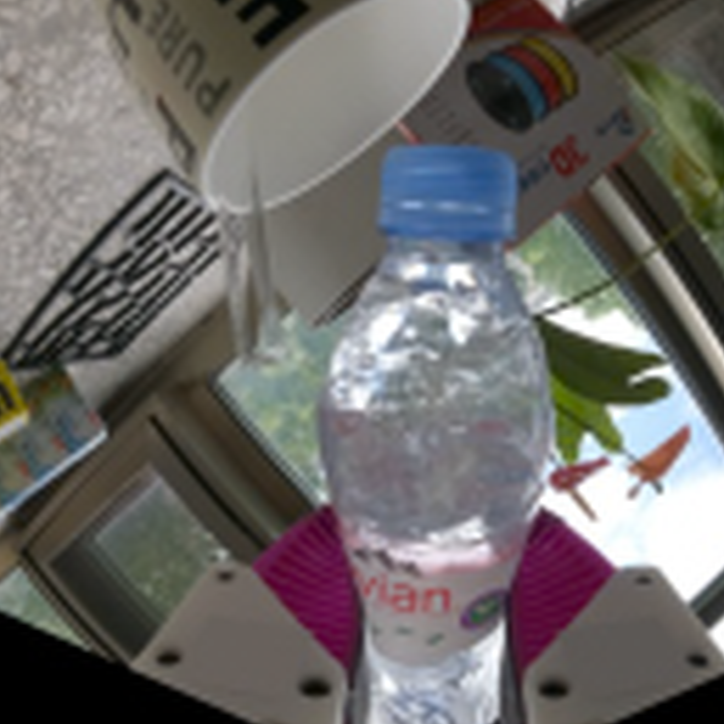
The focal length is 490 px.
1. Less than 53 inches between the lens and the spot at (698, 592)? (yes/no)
Yes
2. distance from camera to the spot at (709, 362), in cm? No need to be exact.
69 centimetres
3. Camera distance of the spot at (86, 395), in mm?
607 millimetres
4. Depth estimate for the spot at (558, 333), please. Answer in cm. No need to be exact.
38 centimetres
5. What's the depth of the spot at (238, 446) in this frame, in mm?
787 millimetres
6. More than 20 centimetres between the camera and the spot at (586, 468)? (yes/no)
Yes
